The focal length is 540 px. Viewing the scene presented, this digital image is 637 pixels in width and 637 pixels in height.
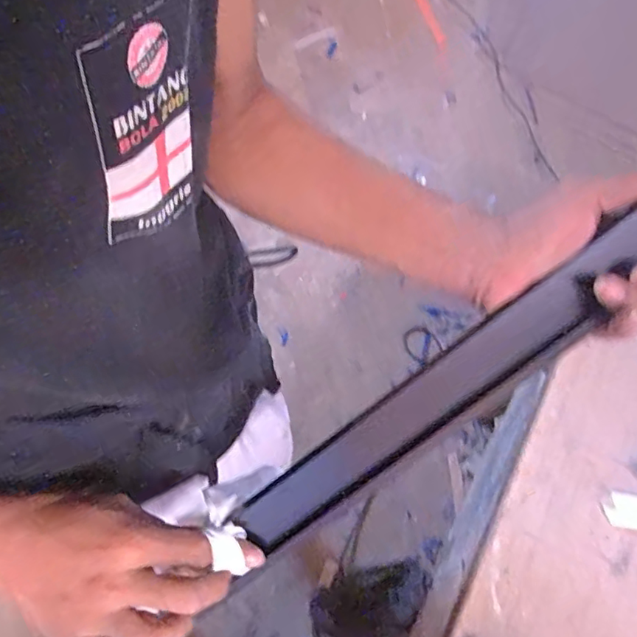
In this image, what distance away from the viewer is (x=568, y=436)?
2.007 feet

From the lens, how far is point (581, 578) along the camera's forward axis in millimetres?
527

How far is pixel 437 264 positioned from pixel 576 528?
37.8 cm

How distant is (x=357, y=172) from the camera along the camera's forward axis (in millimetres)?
394

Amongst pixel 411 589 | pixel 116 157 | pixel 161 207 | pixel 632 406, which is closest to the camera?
pixel 116 157

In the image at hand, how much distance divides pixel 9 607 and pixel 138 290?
116.6 cm

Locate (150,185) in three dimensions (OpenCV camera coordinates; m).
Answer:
(-0.087, -0.069, 0.295)

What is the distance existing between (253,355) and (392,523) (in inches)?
37.17

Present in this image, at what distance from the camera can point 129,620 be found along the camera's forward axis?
32.6 cm

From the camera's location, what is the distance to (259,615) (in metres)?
1.194

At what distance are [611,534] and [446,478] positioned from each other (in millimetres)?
801

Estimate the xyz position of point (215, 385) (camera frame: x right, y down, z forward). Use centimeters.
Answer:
(-8.5, 5.8, 45.7)

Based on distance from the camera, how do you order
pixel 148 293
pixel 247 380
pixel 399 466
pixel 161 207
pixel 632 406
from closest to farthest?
pixel 161 207, pixel 148 293, pixel 247 380, pixel 632 406, pixel 399 466

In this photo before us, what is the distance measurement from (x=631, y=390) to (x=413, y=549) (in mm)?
766

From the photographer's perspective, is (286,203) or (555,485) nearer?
(286,203)

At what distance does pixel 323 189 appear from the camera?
0.403 meters

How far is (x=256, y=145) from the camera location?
0.410 metres

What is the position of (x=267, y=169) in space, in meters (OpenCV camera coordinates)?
(-0.037, -0.109, 0.412)

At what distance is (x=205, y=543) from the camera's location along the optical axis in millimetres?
359

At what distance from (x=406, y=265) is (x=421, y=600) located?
3.378ft

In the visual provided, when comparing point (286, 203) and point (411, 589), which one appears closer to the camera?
point (286, 203)

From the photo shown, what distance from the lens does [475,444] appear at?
1.350 m

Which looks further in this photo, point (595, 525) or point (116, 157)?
point (595, 525)
